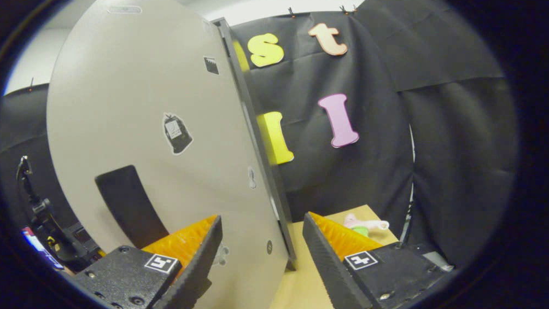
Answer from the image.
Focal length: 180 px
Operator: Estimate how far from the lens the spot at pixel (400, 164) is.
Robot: 33.7 inches.
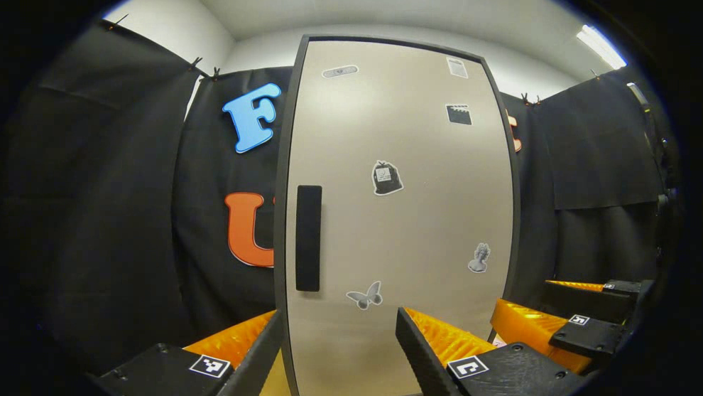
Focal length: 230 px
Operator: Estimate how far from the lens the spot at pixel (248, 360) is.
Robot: 2.7 inches.
